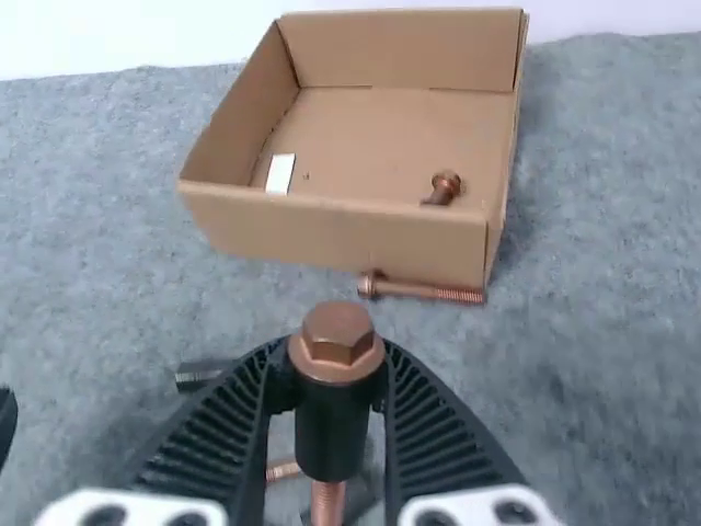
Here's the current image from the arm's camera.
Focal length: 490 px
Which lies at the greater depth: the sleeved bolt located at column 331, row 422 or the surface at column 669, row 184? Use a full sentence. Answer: Comparing how far the sleeved bolt located at column 331, row 422 and the surface at column 669, row 184 are from the camera, the farther is the surface at column 669, row 184.
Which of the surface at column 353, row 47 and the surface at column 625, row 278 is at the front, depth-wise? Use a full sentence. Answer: Looking at the surface at column 353, row 47 and the surface at column 625, row 278, the camera sits closer to the surface at column 625, row 278.
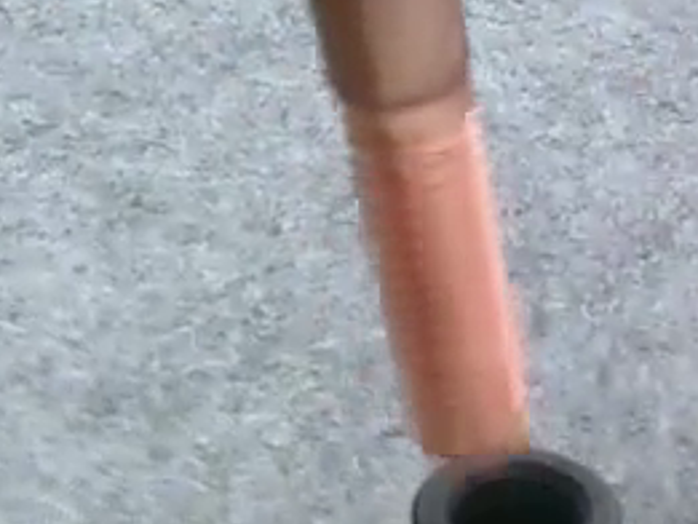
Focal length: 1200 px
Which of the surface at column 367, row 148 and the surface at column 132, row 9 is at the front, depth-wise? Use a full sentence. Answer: Looking at the surface at column 367, row 148 and the surface at column 132, row 9, the camera sits closer to the surface at column 367, row 148.
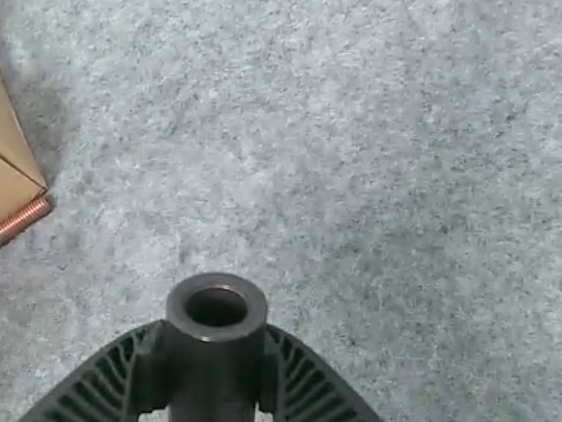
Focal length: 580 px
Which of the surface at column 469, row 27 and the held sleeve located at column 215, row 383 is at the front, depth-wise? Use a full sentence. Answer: Looking at the surface at column 469, row 27 and the held sleeve located at column 215, row 383, the camera sits closer to the held sleeve located at column 215, row 383.
